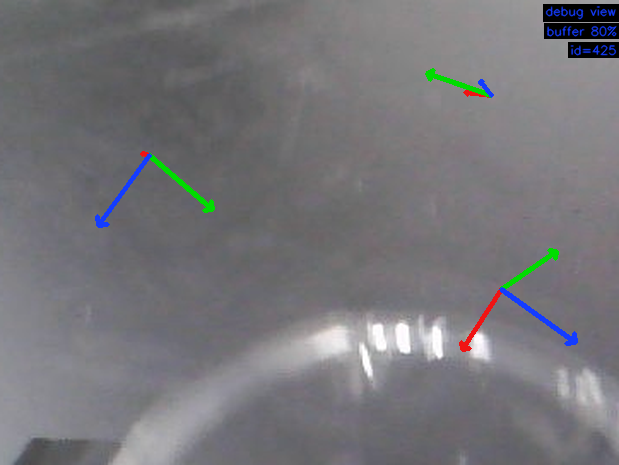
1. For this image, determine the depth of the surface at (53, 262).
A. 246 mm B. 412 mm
A. 246 mm
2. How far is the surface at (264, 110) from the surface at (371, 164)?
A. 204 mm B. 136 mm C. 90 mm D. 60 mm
D. 60 mm
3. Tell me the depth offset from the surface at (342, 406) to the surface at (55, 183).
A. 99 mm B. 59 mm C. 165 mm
C. 165 mm
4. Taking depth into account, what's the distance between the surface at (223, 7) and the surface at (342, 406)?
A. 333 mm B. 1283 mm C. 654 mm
A. 333 mm
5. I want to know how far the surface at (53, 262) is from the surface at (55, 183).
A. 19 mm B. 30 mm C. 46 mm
C. 46 mm
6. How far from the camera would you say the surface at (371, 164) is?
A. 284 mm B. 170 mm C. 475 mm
A. 284 mm
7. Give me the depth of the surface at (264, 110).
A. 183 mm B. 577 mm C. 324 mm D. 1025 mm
C. 324 mm
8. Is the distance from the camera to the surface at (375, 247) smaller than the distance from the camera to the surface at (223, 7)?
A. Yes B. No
A. Yes
